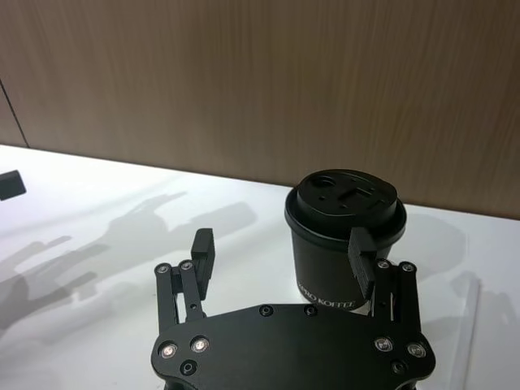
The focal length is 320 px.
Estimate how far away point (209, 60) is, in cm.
39.7
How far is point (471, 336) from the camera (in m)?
0.25
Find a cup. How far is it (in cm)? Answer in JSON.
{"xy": [325, 243], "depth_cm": 21.4}
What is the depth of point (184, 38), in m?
0.39
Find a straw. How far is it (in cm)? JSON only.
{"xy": [469, 325], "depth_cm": 26.2}
